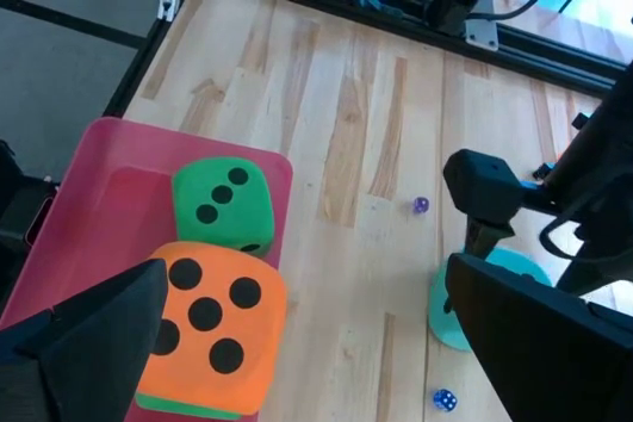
How far in the gripper's pointing direction does the tiny blue die seen at (444, 398) lie beyond the fingertips in cm? Roughly is fine. Leave out the unit.
Answer: 17
Looking at the image, is the orange die seen at (211, 362) situated on the gripper's left or right?
Answer: left
Would you say the green die seen at (222, 194) is left or right of the gripper?
Answer: left
what in-plane offset gets the end effector aligned with the tiny blue die seen at (444, 398) in the wrist cam view
(Unit: cm) Roughly is fine.
Answer: right 14 / down 22
How much approach distance remains between the fingertips and the green die seen at (222, 194) in cm? Roughly is fine. Leave out the unit.
Answer: 20
Measured only along the gripper's pointing direction, how far away from the fingertips is the orange die seen at (211, 362) in cm? Roughly is fine. Leave out the unit.
Answer: 5
